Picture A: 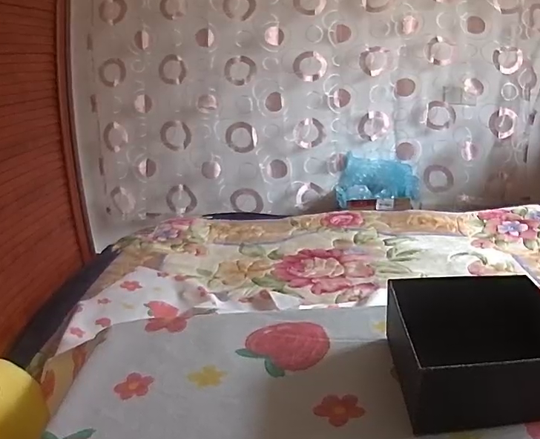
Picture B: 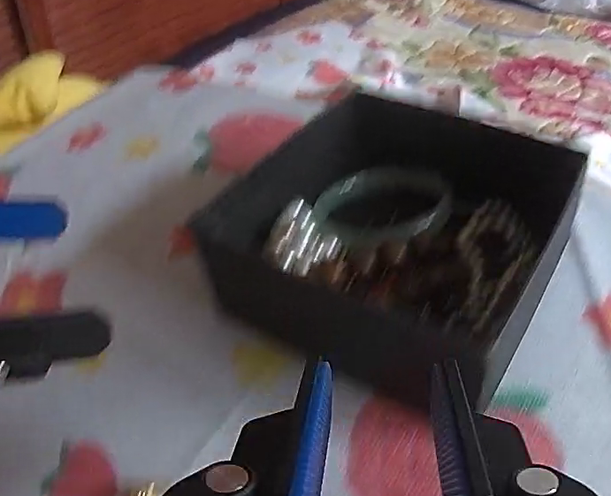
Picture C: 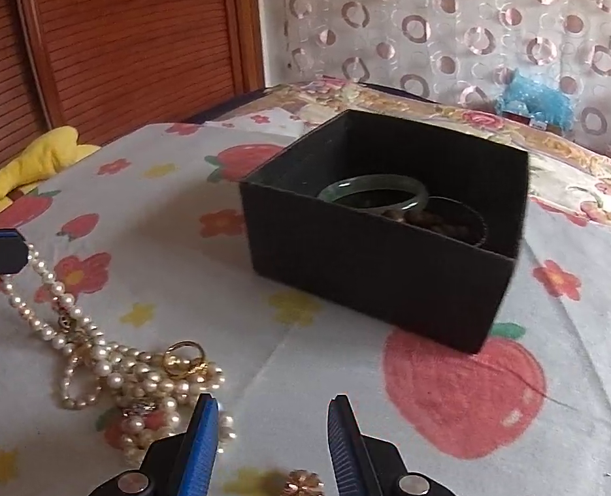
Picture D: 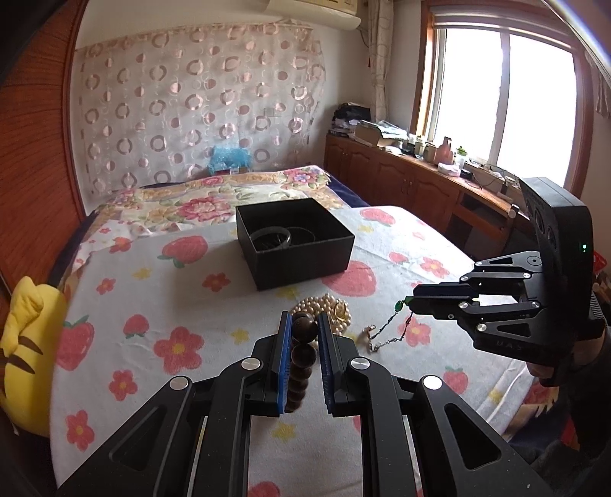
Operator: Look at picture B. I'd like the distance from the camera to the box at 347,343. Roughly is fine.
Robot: Approximately 0.2 m.
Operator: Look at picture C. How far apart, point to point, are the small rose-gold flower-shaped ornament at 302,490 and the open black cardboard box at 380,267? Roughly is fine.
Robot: It's about 0.1 m.
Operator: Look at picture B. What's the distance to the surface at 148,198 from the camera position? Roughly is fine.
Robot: Approximately 0.3 m.
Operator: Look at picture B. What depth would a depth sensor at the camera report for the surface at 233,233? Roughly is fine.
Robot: Approximately 0.2 m.
